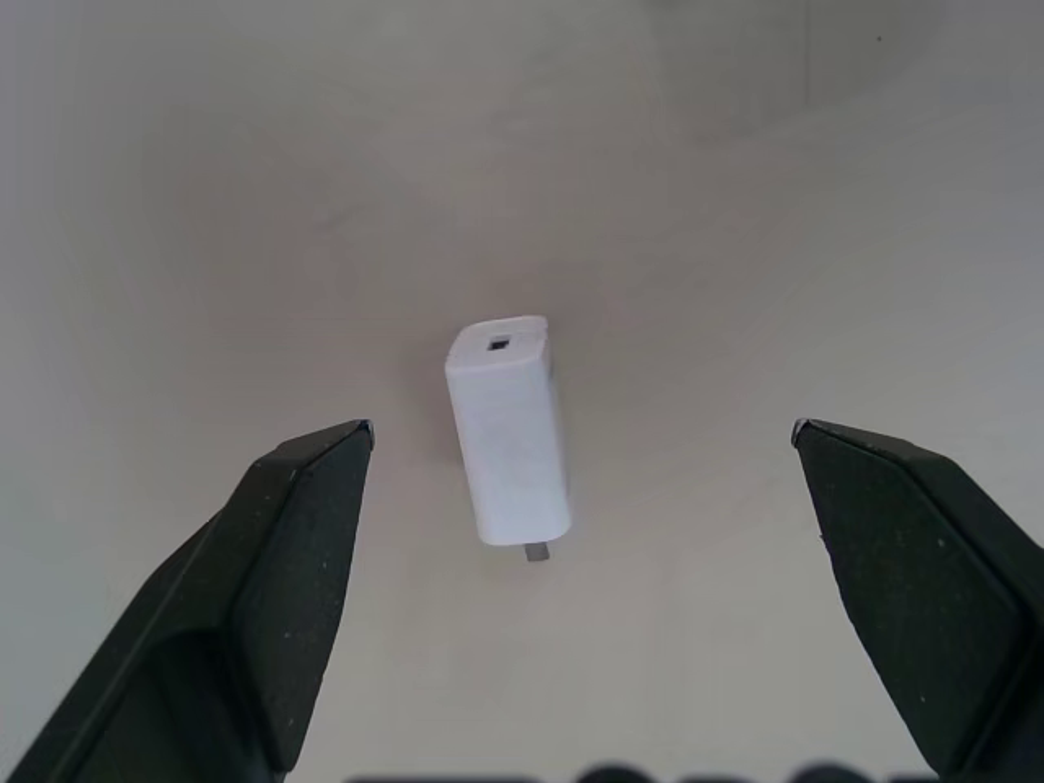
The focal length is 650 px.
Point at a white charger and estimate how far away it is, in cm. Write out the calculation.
Pixel: (509, 431)
Edge pixels: (492, 319), (521, 546)
Apparent size = √((521 − 492)² + (546 − 319)²) = 229 px
Actual size ≈ 5.8 cm
Depth = focal length × actual size ÷ apparent size = 650 × 5.8 ÷ 229 = 16.5 cm
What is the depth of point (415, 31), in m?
0.145
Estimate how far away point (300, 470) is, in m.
0.075
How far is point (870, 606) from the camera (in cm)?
8.2
